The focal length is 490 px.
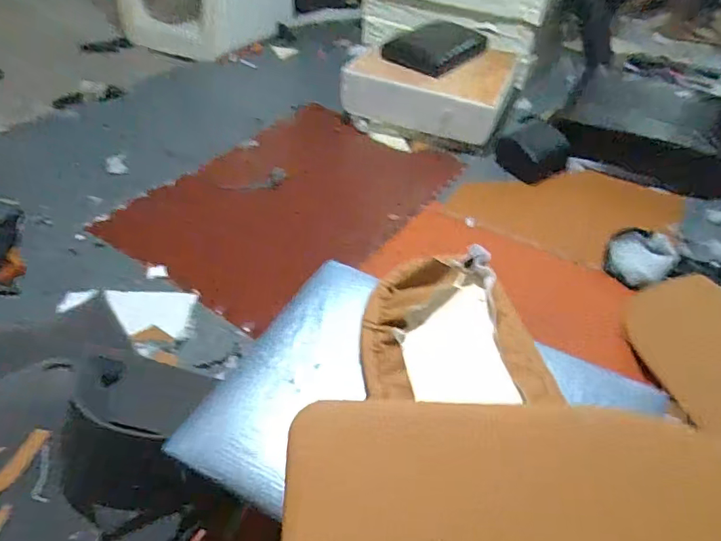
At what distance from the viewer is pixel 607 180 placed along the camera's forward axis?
1465mm

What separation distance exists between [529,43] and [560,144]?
555mm

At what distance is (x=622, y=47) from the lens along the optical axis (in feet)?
7.768

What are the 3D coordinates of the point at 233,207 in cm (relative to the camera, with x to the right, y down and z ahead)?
(-38.3, -19.3, 151.1)

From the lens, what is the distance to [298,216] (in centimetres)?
160.8

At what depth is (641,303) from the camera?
1.168 meters

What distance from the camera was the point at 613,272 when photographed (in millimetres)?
1218

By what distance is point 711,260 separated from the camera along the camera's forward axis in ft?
3.918

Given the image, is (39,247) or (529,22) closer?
(39,247)

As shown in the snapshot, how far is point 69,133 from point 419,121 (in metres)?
1.178

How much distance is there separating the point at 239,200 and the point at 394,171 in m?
0.504

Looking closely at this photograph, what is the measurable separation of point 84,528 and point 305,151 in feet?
4.057

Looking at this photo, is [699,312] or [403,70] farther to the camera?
[403,70]

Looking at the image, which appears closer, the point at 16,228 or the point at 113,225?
the point at 16,228

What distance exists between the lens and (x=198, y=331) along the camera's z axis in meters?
1.067

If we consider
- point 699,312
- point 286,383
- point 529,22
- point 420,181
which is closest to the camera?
point 286,383

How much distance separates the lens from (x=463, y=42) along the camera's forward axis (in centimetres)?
173.3

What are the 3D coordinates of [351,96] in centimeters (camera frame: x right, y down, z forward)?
(-2.7, -60.8, 171.5)

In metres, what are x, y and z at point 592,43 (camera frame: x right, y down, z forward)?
(1.101, -1.076, 2.278)

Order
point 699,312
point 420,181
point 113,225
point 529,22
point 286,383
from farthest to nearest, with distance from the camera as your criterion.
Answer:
point 529,22
point 420,181
point 113,225
point 699,312
point 286,383

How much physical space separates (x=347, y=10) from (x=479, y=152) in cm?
132.2

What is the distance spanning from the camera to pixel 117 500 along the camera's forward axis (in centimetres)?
73.4

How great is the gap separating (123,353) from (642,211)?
4.628 feet
